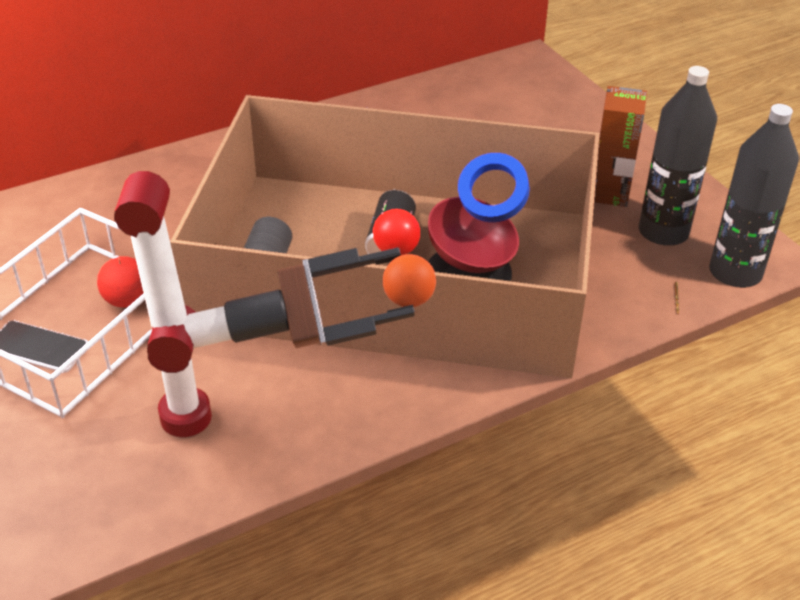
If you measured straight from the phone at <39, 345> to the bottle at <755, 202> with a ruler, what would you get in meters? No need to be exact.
Just about 1.1 metres.
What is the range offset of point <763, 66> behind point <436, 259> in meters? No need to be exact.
That's about 1.7 metres.
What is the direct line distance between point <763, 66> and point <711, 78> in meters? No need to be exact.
Somewhere around 0.2 metres.
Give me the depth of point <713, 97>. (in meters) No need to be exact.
Somewhere near 3.4 metres.
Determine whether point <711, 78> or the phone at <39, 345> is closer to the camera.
It's the phone at <39, 345>.
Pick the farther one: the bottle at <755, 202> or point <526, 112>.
My answer is point <526, 112>.
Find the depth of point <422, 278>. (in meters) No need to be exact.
That's 1.4 metres.
